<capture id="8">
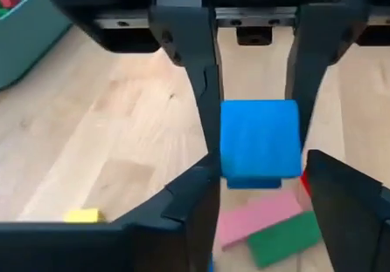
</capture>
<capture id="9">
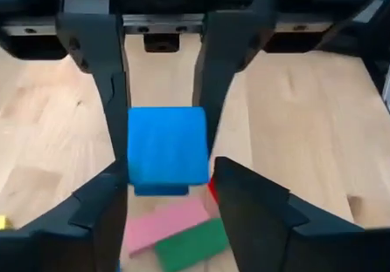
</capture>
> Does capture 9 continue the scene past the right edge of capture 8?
Yes
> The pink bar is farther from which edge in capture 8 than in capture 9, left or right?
Left
